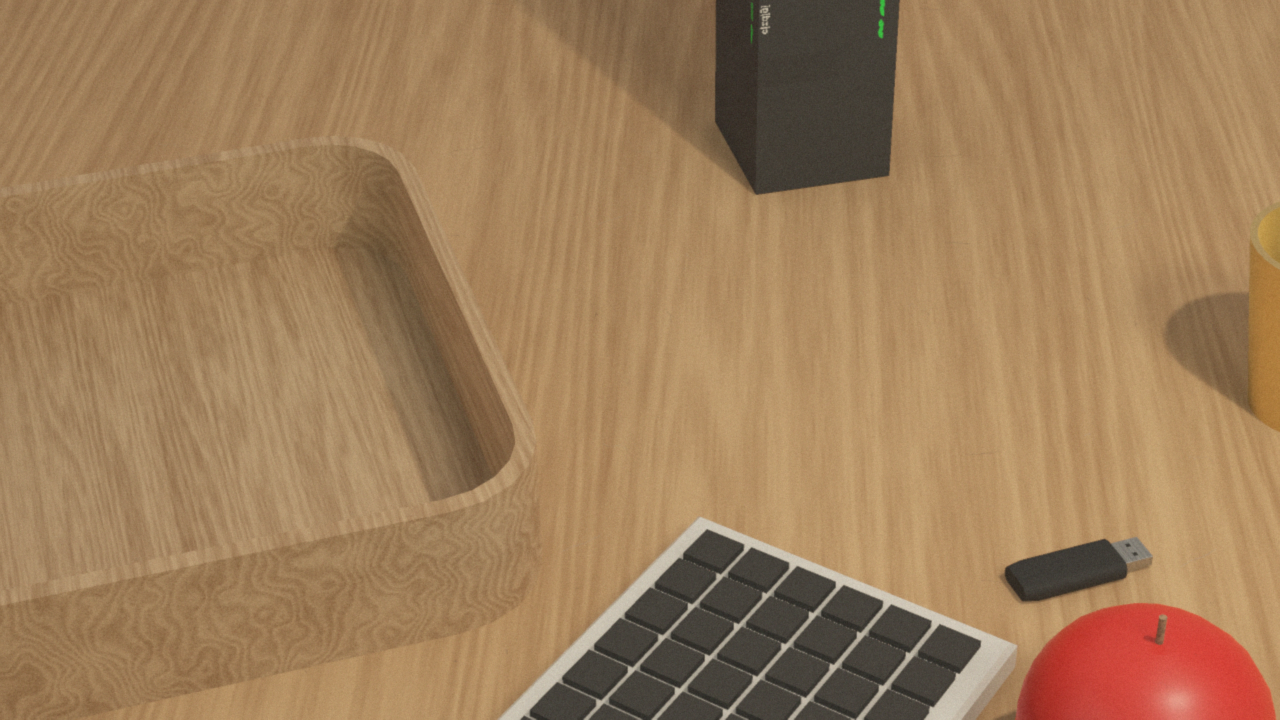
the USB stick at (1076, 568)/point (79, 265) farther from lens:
point (79, 265)
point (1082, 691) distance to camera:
0.69 metres
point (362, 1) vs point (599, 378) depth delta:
0.28 metres
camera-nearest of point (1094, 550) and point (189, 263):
point (1094, 550)
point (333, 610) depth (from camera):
0.79 metres
